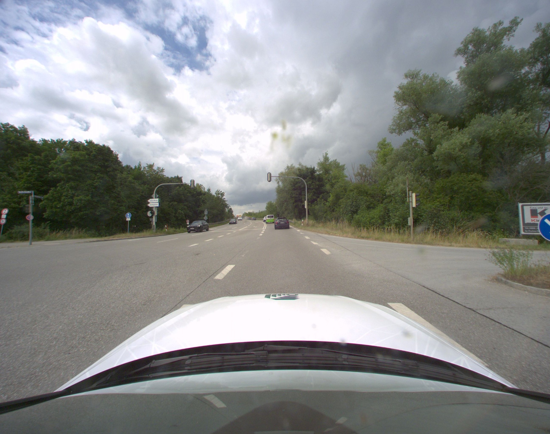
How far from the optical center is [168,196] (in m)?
48.8

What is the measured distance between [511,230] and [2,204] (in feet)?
151

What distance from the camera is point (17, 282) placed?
17.2ft

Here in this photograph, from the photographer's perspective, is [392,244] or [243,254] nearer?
[243,254]

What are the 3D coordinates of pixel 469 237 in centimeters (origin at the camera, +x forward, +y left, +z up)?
(1132, -1048, -117)

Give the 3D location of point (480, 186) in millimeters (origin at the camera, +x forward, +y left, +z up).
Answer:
(13344, -13063, 1881)

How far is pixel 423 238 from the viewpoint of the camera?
12.6m

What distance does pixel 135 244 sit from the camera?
1409 cm

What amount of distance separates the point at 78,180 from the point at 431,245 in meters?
33.7

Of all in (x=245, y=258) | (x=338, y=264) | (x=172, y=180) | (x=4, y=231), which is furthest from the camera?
(x=172, y=180)

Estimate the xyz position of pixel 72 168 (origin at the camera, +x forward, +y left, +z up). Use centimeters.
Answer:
(2239, 2242, 508)

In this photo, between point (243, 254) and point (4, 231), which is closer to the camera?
point (243, 254)

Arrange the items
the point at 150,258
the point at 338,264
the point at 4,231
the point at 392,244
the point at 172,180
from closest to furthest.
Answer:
the point at 338,264, the point at 150,258, the point at 392,244, the point at 4,231, the point at 172,180

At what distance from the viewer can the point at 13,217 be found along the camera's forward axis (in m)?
23.0

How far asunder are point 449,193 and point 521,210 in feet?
20.5

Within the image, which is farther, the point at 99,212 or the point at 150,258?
the point at 99,212

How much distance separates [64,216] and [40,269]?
2210 centimetres

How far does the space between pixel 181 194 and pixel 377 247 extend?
49554 millimetres

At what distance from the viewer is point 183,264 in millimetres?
6826

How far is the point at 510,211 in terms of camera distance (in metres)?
14.3

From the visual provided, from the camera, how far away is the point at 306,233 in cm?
1793

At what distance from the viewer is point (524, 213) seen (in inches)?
460

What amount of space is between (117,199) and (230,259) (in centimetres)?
2544
